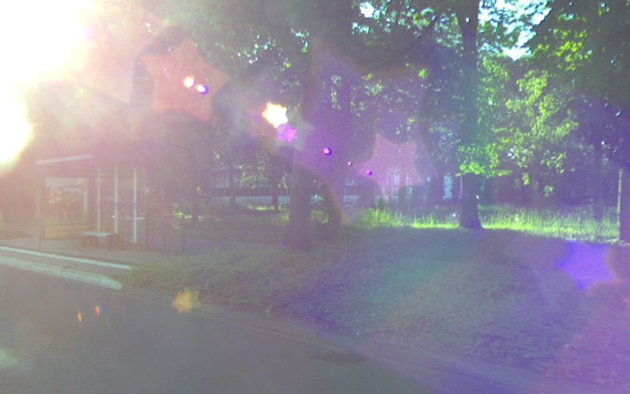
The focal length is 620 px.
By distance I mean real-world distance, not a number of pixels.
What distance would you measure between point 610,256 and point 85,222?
49.8 feet

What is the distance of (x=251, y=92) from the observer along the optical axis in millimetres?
15833

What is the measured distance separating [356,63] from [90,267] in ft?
30.4

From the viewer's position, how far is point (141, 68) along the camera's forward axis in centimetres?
2494

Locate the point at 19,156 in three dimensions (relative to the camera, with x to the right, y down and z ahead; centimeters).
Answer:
(-1463, -198, 3390)

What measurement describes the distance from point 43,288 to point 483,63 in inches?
412

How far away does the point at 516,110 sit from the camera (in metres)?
33.6

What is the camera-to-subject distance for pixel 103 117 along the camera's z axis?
2485 centimetres

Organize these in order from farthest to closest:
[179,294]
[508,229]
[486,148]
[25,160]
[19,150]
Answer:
[25,160] > [19,150] > [508,229] > [486,148] > [179,294]

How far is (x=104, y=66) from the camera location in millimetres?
22143

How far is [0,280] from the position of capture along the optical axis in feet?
49.0

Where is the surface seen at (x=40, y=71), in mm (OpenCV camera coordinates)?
(-10248, -4675, 25372)

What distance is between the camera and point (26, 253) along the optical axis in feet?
69.7

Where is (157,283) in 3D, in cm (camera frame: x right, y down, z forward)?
(-258, 141, 1099)

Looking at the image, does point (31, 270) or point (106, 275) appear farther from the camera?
point (31, 270)

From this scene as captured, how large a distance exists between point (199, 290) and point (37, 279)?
21.5 feet

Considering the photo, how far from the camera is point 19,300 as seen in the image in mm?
11314

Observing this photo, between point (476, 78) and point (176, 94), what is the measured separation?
10.4m

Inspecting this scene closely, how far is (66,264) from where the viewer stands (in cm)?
1659

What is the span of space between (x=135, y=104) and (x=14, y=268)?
37.3 ft

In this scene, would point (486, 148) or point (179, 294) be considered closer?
point (179, 294)

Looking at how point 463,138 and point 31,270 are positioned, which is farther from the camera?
point 463,138

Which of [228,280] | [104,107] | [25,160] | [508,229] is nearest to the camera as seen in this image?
[228,280]
